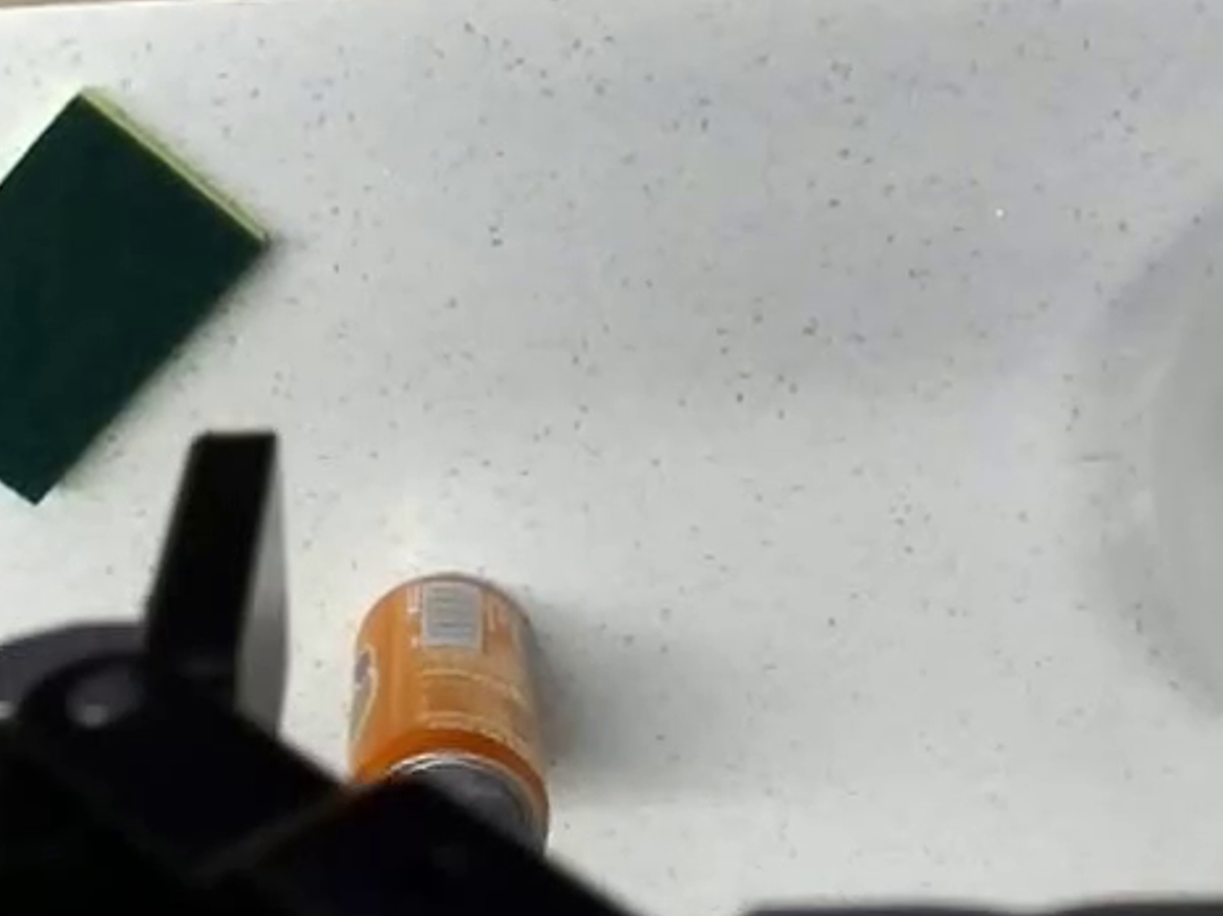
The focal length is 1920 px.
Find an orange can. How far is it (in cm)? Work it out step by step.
Pixel: (439, 678)
Edge pixels: (352, 709), (536, 709)
Size in the image = 536 - 352 = 184 px
Physical size ≈ 5.2 cm
Depth = focal length · physical size / size in the image = 1920 · 5.2 / 184 = 54.3 cm
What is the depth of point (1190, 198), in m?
0.57
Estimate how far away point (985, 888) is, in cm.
65.2
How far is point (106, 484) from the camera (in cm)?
60.2
